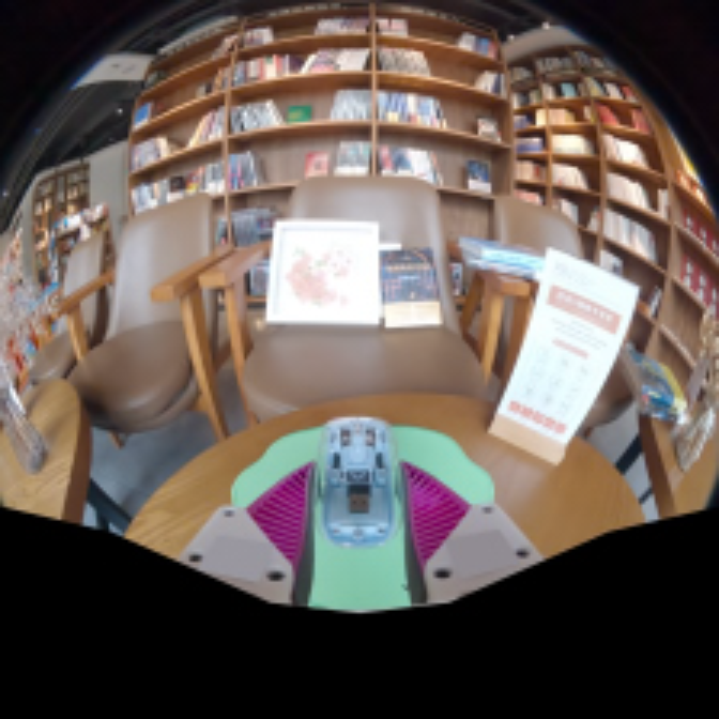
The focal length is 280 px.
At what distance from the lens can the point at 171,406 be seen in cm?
54.3

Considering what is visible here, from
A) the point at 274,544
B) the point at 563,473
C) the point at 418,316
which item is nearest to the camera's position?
the point at 274,544

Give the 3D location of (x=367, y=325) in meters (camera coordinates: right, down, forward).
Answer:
(0.020, -0.084, 0.722)

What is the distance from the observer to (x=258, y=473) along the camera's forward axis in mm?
252

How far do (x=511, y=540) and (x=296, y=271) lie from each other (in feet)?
2.41

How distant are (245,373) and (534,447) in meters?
0.53

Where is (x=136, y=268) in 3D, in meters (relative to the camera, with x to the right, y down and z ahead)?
(-0.789, -0.319, 0.710)

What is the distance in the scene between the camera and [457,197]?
5.510ft

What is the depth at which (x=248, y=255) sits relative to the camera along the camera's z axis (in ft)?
1.99

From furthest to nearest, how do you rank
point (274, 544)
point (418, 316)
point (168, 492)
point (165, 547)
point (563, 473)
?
point (418, 316)
point (563, 473)
point (168, 492)
point (165, 547)
point (274, 544)

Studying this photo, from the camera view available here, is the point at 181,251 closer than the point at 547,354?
No

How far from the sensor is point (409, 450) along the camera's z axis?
11.10 inches

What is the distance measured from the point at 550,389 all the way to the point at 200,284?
0.60 metres

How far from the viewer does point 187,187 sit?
136.4 centimetres

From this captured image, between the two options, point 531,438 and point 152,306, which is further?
point 152,306

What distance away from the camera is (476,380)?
53.5cm

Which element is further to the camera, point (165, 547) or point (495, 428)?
point (495, 428)

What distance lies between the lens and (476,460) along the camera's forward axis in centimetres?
27.0

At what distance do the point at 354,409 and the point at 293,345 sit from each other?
13.64 inches

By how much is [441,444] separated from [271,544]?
243mm

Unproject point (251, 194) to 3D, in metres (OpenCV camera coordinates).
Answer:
(-0.737, -1.123, 1.581)

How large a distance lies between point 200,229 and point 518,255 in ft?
2.91

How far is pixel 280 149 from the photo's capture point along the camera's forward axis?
1.42 metres
